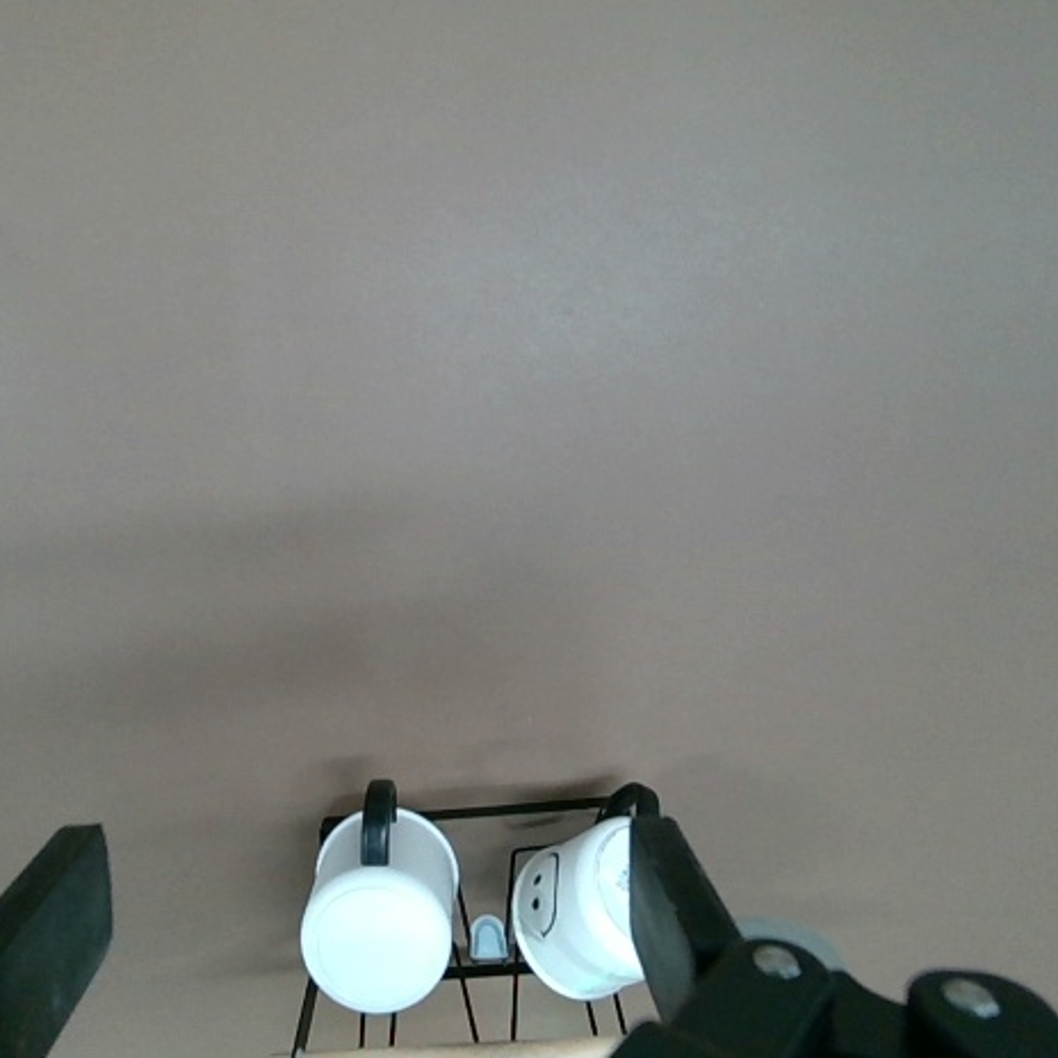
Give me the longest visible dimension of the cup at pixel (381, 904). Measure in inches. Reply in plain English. Maybe 4.7 inches.
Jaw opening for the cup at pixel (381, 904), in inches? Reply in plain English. Best guess: 3.1 inches.
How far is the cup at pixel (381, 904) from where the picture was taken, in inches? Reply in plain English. 19.4 inches.
